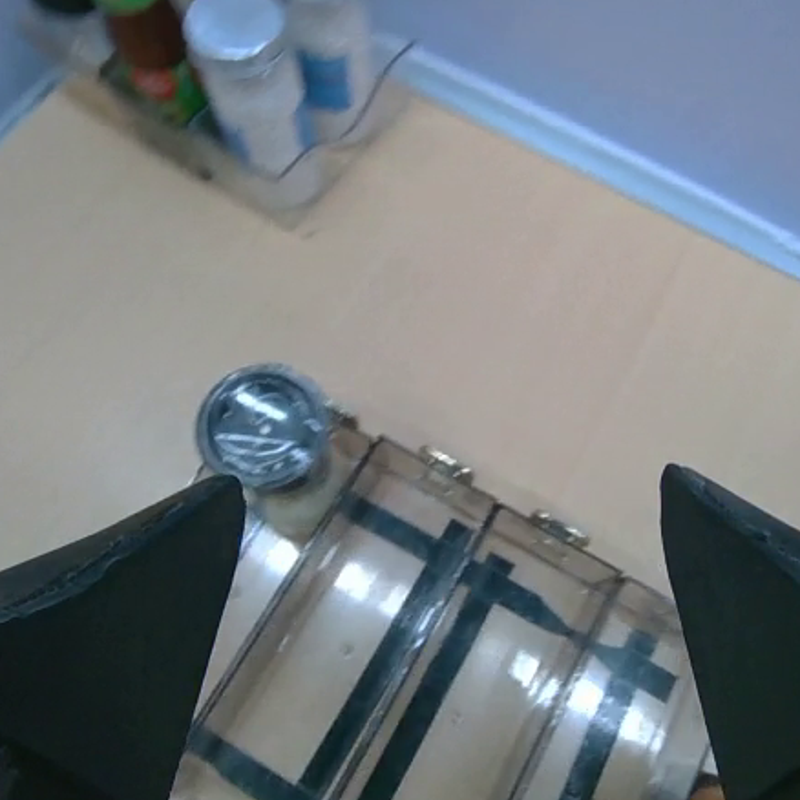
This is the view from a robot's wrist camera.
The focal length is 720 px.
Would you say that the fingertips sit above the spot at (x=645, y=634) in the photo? Yes.
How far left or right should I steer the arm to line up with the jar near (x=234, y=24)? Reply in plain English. About 131 millimetres left, I think.
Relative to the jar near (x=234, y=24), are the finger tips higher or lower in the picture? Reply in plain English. In the picture, the finger tips appear lower than the jar near (x=234, y=24).
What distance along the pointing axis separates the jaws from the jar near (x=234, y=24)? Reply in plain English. Still 347 millimetres.
